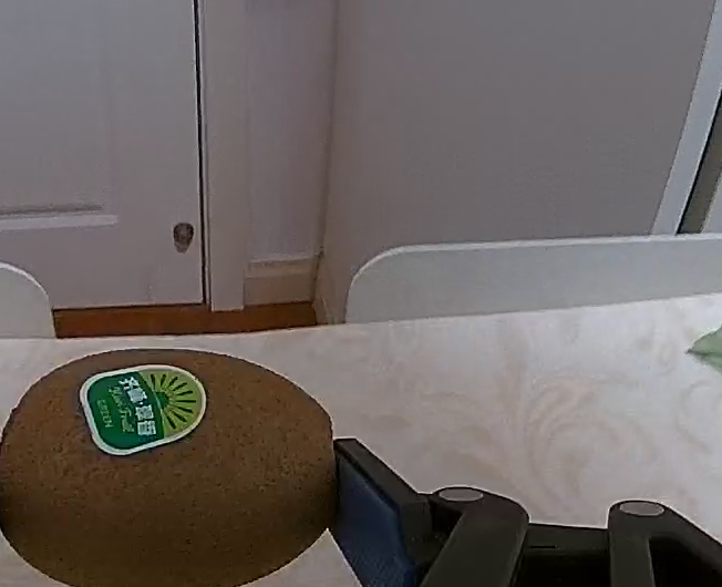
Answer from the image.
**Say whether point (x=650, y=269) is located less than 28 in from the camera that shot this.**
Yes

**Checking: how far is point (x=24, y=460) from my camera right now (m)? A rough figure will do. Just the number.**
0.12

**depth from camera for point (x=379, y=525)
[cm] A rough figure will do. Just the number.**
12

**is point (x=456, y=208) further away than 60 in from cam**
No

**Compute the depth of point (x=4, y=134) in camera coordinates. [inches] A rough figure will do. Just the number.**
45

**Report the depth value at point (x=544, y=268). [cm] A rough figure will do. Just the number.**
30

